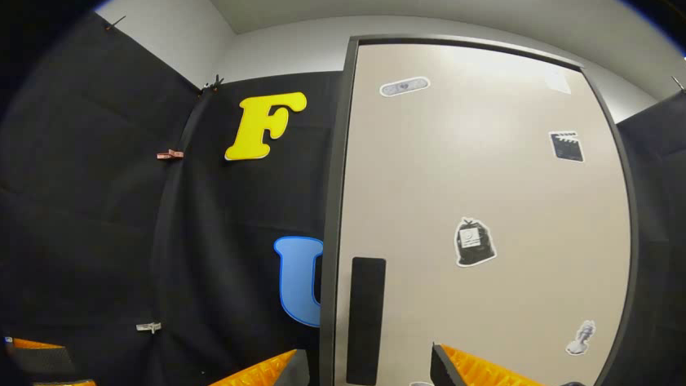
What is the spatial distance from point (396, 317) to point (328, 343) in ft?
0.26

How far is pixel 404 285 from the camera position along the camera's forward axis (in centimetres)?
22.2

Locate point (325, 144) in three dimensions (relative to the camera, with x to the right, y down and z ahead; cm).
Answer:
(-6.0, -18.1, 85.2)

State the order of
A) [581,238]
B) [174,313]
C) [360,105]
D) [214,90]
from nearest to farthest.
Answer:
[581,238] → [360,105] → [174,313] → [214,90]

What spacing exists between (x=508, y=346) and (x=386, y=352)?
0.414 feet

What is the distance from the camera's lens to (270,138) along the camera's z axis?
2.937ft

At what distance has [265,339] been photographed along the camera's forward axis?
683mm

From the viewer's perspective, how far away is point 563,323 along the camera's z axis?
0.16m

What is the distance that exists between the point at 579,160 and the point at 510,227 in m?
0.14

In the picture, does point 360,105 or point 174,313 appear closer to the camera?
point 360,105

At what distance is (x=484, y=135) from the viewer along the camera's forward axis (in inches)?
9.69

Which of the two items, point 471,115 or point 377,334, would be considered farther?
point 471,115

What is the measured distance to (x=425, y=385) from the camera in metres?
0.18

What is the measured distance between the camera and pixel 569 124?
222 millimetres

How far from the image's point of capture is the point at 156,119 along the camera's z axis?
2.712 ft

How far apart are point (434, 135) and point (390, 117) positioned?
0.179 feet

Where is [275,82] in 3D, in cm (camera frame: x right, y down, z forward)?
(-28.7, -53.3, 99.2)

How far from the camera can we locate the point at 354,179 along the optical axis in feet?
0.88

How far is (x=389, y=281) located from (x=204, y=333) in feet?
2.80

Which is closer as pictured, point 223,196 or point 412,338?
point 412,338

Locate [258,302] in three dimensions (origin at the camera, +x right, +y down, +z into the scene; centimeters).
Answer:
(-27.5, 37.8, 72.4)

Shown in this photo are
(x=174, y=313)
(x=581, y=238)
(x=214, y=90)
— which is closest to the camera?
(x=581, y=238)

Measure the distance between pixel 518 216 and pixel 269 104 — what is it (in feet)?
3.17
